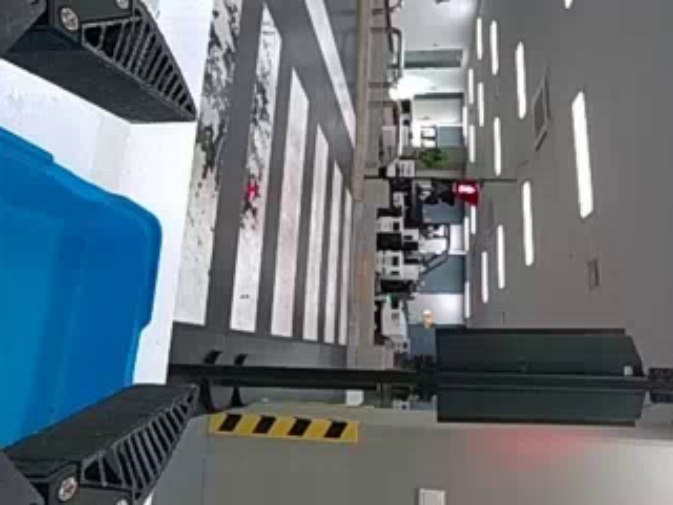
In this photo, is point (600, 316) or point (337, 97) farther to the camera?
point (337, 97)

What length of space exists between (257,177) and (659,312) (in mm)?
2899

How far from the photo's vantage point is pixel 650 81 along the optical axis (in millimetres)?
3119

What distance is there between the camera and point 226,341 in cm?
268.1

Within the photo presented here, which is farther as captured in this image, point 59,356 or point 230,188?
point 230,188

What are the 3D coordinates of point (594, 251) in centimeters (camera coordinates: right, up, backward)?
(244.4, 1.1, -416.8)

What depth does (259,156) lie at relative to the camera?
3172 millimetres

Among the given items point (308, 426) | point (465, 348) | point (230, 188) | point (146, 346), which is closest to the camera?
point (146, 346)

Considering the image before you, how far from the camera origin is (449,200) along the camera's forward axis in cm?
717.7

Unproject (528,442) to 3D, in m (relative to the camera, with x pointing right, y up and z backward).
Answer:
(0.932, -0.921, -2.148)

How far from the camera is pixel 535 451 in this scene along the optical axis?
2133 millimetres

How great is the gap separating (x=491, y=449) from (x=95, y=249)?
217.3 centimetres

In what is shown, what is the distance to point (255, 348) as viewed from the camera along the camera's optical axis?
3.132m

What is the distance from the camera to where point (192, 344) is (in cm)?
229.7

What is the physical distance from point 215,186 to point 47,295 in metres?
2.109

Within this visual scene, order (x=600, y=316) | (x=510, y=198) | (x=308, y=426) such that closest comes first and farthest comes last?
(x=308, y=426) < (x=600, y=316) < (x=510, y=198)

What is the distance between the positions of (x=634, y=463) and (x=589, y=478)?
0.707ft

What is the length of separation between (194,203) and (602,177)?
3.542 meters

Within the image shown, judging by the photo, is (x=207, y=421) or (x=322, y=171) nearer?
(x=207, y=421)

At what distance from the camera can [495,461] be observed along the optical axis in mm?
2154

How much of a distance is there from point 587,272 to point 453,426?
2.819 meters

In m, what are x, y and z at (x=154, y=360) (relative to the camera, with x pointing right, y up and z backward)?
(-0.247, -0.148, -0.638)

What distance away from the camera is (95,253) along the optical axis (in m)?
0.505
